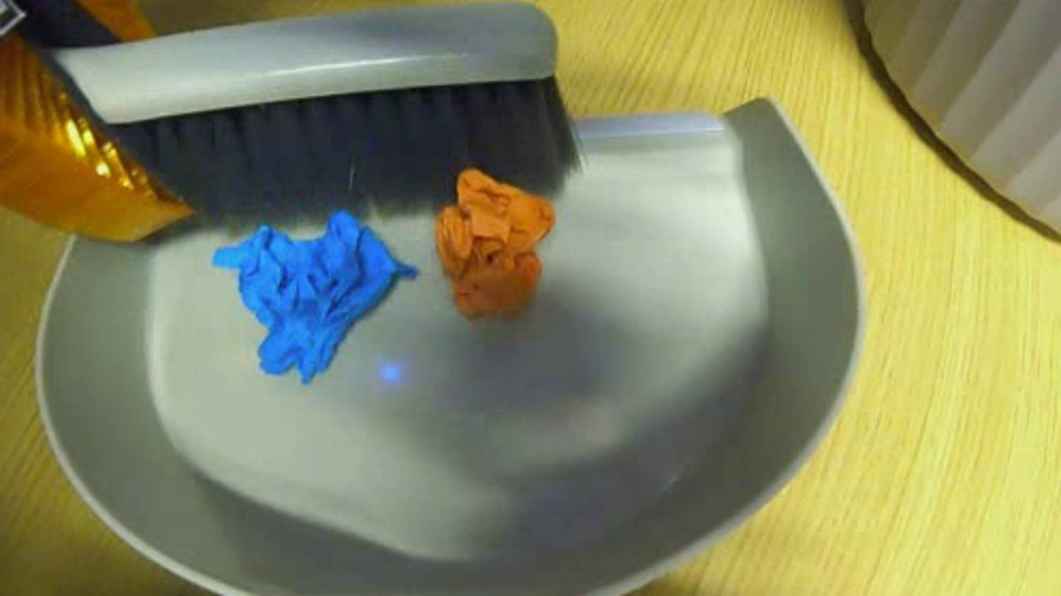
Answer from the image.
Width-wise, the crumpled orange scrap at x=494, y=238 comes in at 1.1 in.
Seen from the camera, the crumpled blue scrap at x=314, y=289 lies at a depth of 6.8 in.
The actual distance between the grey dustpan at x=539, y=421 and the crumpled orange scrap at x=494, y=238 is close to 2.0 in.
